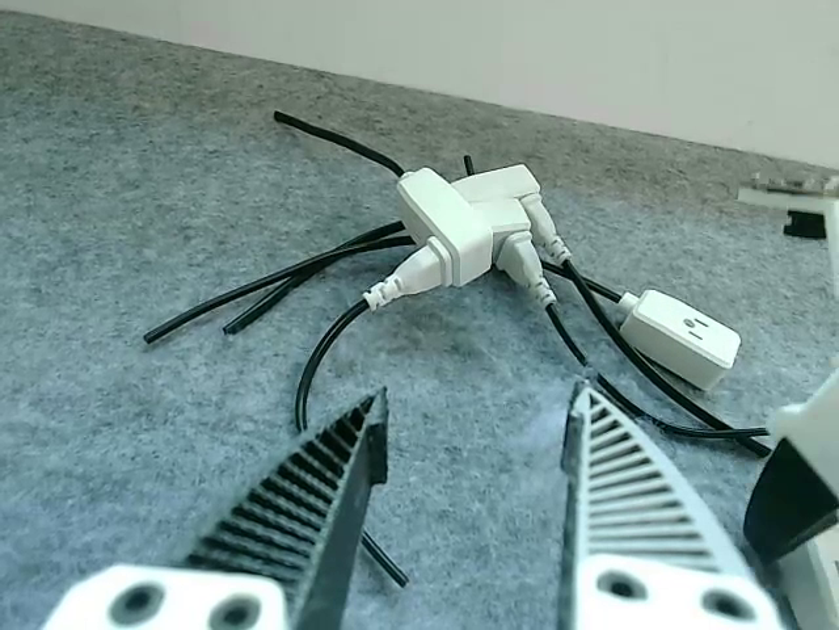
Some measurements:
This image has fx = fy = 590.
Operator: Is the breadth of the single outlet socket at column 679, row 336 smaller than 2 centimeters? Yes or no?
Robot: no
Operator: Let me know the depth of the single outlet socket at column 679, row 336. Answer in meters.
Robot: 0.263
